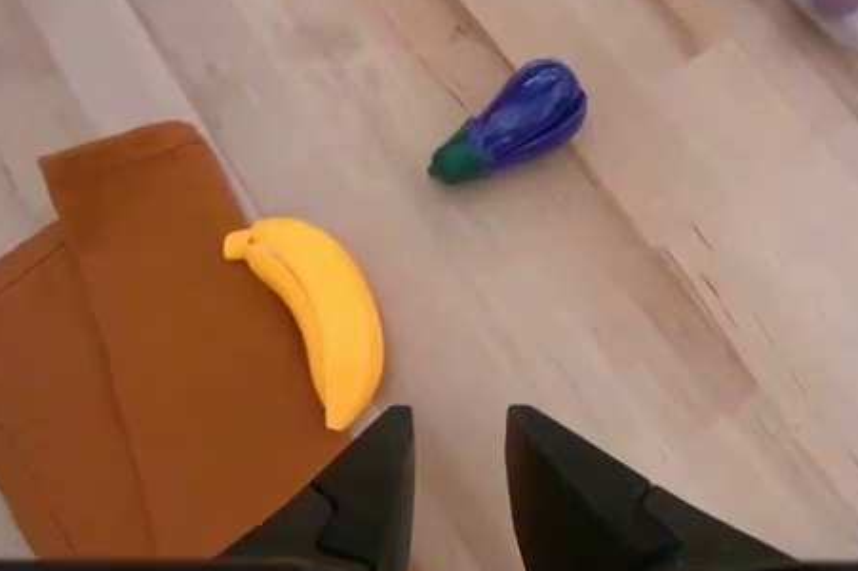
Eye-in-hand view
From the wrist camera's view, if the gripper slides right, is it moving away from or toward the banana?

away from

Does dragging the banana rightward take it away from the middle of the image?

no

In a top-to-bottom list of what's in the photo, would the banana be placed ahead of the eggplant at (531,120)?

no

